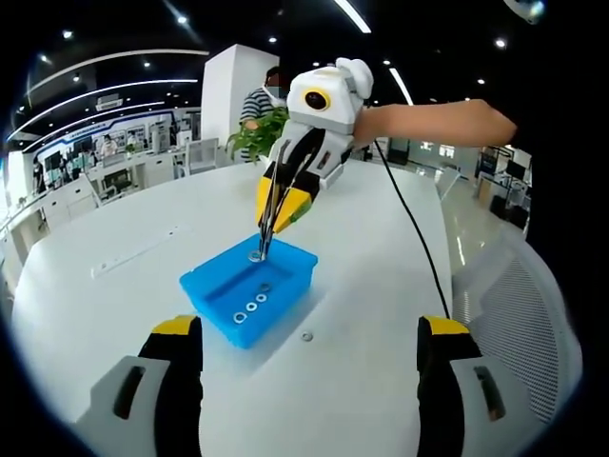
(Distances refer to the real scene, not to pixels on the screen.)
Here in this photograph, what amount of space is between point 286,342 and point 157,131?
3.424 m

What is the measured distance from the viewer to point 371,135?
238 millimetres

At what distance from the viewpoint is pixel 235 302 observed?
0.263 metres

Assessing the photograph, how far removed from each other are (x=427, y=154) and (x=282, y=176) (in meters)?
6.095

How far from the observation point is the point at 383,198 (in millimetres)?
761

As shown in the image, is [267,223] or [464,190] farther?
[464,190]

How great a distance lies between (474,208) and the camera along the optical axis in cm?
347.9

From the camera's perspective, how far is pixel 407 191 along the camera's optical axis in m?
0.905

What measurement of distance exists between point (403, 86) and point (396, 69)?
714 mm

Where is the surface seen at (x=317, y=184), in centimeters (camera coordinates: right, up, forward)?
(0.9, 4.4, 19.5)

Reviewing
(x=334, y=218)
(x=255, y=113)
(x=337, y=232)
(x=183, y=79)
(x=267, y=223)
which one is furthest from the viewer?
(x=183, y=79)

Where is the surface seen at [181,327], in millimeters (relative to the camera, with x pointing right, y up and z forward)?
(-64, -50, 78)

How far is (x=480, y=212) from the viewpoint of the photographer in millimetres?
3349

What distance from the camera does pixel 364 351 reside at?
20.7cm

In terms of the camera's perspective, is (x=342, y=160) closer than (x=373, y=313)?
Yes

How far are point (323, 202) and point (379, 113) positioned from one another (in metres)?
0.432

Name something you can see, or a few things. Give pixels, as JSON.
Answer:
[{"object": "washer", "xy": [255, 255]}]

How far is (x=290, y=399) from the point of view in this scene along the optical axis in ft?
0.491
